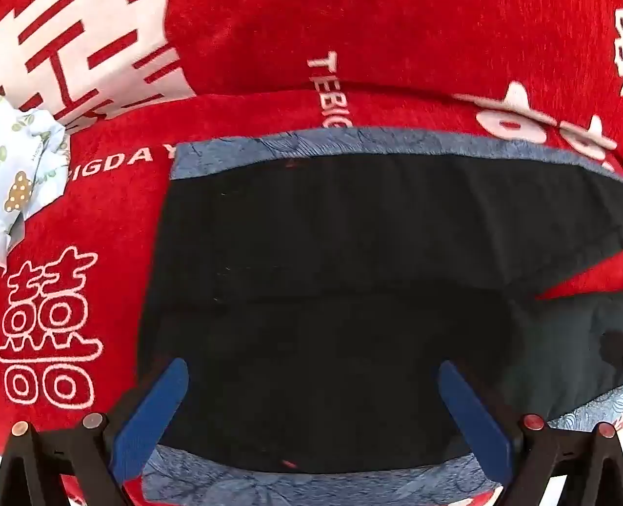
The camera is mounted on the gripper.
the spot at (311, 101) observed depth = 319 mm
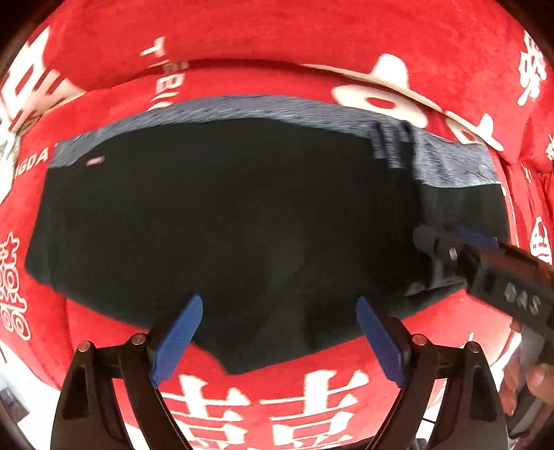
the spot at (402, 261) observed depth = 153 mm
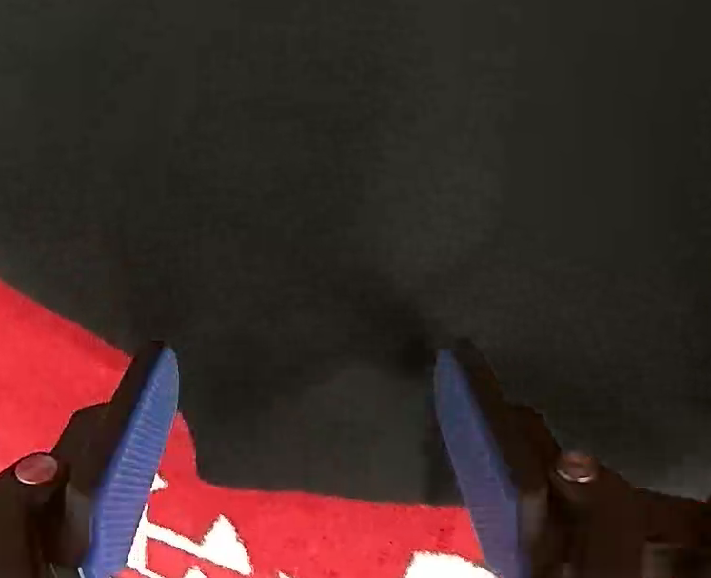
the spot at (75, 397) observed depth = 203 mm
